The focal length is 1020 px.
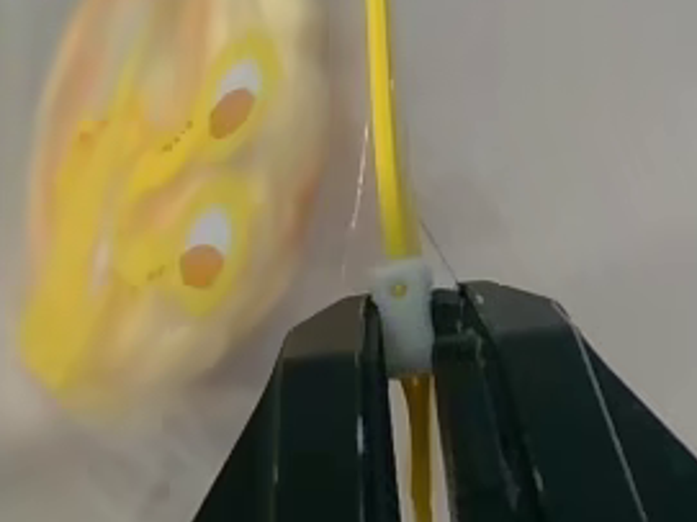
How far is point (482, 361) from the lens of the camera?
82 millimetres

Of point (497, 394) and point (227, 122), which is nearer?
point (497, 394)

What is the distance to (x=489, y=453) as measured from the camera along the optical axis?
0.073 meters

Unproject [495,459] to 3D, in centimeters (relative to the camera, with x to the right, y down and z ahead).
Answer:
(1.0, 1.4, 7.2)

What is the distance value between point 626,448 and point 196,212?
0.117m

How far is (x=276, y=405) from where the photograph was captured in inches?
3.03

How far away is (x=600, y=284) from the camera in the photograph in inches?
12.42

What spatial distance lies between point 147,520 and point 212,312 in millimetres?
54

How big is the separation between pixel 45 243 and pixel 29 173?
0.039m

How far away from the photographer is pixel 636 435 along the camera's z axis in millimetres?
71

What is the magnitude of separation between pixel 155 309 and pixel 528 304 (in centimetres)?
10.6

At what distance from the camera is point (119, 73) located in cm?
19.4

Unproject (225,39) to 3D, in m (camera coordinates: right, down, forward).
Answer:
(-0.021, -0.038, 0.175)

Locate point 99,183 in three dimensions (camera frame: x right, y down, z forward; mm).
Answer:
(-47, -14, 189)

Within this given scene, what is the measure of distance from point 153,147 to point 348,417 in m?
0.117

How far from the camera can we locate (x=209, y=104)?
17.5 centimetres

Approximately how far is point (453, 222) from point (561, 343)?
0.215 metres

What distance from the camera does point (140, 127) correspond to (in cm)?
18.5

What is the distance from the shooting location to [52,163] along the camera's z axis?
0.204m
